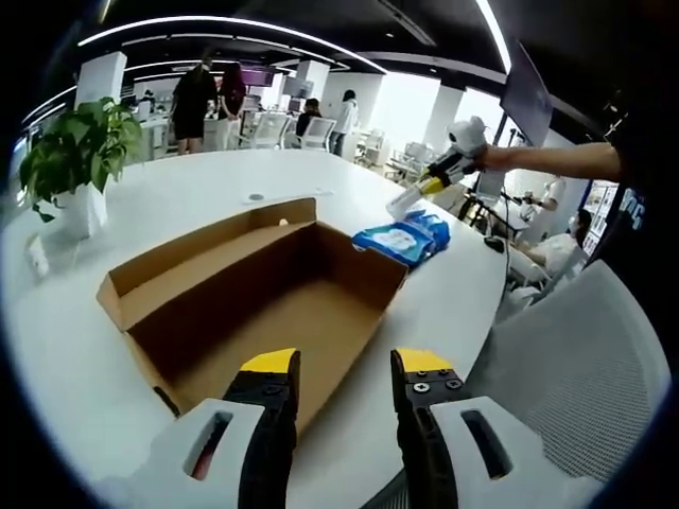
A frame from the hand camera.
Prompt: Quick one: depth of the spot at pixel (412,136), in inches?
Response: 179.2in

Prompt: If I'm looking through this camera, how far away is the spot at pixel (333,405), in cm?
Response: 20.0cm

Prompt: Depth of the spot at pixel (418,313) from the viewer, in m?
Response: 0.349m

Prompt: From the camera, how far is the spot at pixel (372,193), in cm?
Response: 79.0cm

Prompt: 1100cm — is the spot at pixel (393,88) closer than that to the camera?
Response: Yes

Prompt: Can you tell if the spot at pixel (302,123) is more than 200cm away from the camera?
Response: Yes

